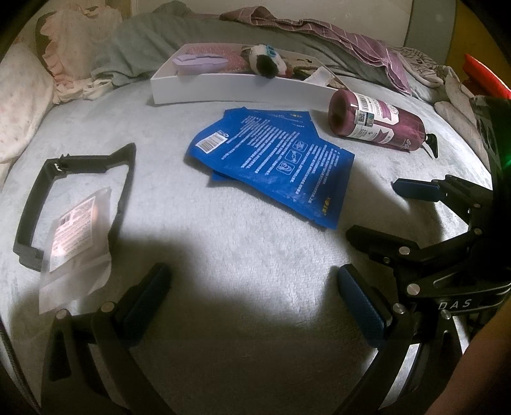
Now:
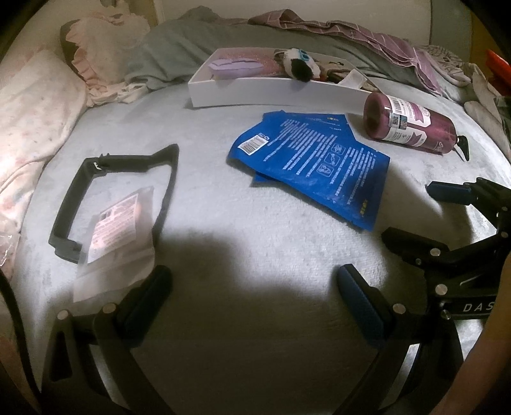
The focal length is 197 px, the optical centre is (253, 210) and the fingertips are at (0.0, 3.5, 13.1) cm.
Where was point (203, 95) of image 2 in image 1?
[165, 91]
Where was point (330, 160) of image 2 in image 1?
[291, 157]
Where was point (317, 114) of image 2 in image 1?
[280, 111]
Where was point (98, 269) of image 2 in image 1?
[59, 277]
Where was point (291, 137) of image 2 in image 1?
[251, 134]
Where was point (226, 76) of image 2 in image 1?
[189, 72]
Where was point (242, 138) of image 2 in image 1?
[201, 135]
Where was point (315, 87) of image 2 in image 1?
[280, 84]
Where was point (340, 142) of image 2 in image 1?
[303, 139]
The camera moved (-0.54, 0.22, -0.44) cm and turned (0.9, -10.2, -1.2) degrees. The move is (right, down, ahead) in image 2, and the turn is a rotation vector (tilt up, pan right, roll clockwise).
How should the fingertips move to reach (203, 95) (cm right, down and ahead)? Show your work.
In image 1: (165, 91)
Lens distortion: too large to triangulate
Estimated depth ≈ 21.1 cm
Right of the camera ≈ -6.3 cm
Down from the camera ≈ -14.5 cm
From the fingertips = (right, down, depth) − fingertips = (-6.3, -14.5, 21.1) − (0.0, 3.5, 13.1) = (-6.3, -18.0, 8.0) cm
Between the fingers? no
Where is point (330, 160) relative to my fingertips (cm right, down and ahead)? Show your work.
In image 1: (291, 157)
Lens distortion: small
Without the rotation = (291, 157) rotated by (-0.9, 10.2, 1.2) degrees = (330, 159)
Parallax in y = 159 − 160 = -1 px, too small to triangulate
Estimated depth ≈ 14.6 cm
Right of the camera ≈ 6.2 cm
Down from the camera ≈ -4.1 cm
From the fingertips = (right, down, depth) − fingertips = (6.2, -4.1, 14.6) − (0.0, 3.5, 13.1) = (6.2, -7.6, 1.5) cm
Between the fingers? no
